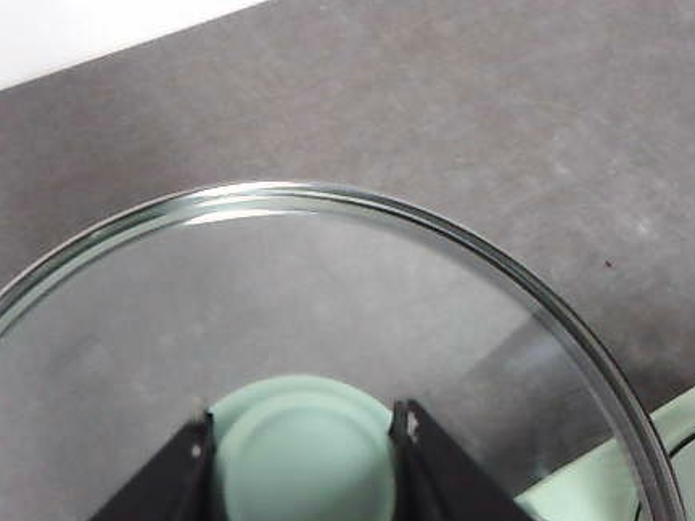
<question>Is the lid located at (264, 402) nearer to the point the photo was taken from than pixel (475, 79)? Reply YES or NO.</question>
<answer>YES</answer>
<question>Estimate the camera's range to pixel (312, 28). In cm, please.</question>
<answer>approximately 53.1 centimeters</answer>
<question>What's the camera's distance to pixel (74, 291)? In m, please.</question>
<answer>approximately 0.158 meters</answer>
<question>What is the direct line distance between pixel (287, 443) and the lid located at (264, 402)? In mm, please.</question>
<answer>approximately 7 millimeters</answer>
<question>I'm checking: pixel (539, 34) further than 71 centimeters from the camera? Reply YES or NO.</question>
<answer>NO</answer>
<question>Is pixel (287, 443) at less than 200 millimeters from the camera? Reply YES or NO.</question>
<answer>YES</answer>
